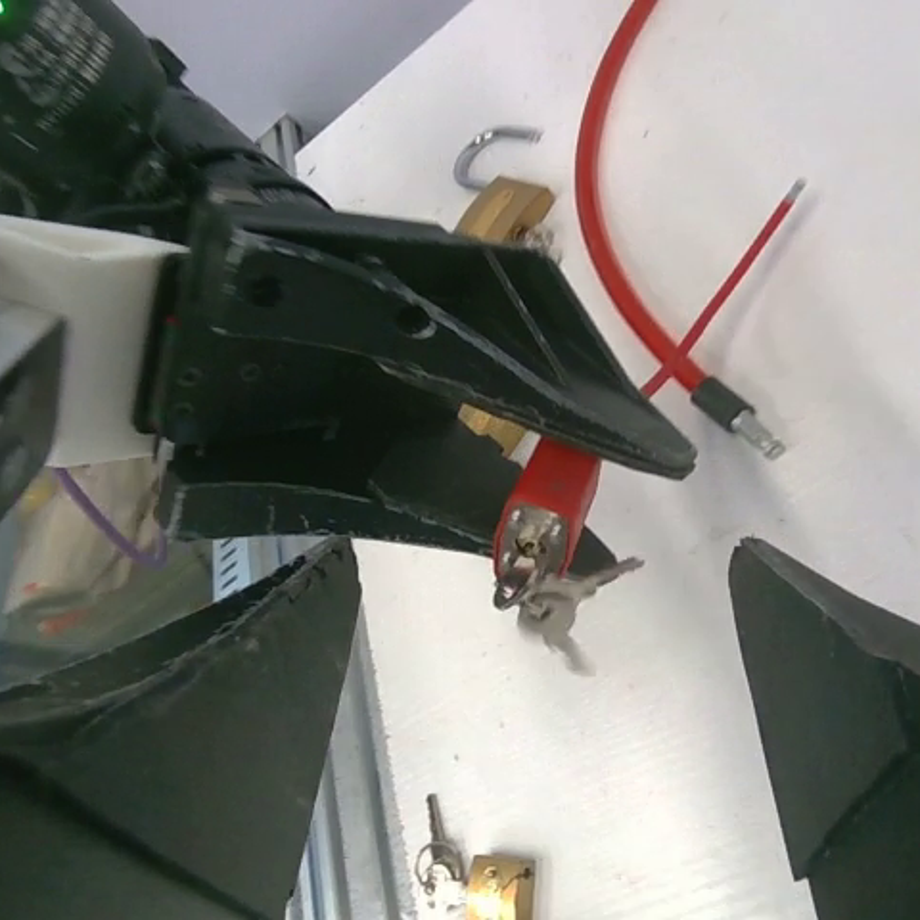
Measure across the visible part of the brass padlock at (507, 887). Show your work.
Real span: about 2.8 cm
Opposite edges: (468, 887), (533, 887)
Span in the image = 533 - 468 = 65 px
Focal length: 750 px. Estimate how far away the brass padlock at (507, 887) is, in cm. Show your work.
Distance from the camera = focal length * real span / span in the image = 750 * 2.8 / 65 = 32.3 cm
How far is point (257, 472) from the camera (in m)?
0.189
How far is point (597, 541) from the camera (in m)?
0.220
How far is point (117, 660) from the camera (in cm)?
8.5
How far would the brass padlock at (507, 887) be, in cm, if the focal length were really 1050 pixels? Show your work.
Distance from the camera = focal length * real span / span in the image = 1050 * 2.8 / 65 = 45.2 cm
